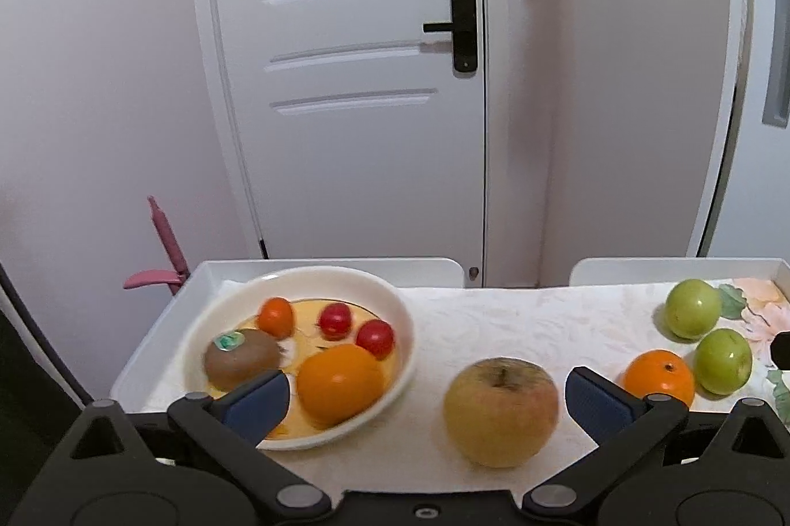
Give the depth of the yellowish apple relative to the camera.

It's about 23.2 centimetres away.

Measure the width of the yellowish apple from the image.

7.1 centimetres, roughly.

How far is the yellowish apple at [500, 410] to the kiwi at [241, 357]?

Roughly 19.4 centimetres in a straight line.

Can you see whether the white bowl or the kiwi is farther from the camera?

The white bowl is the more distant one.

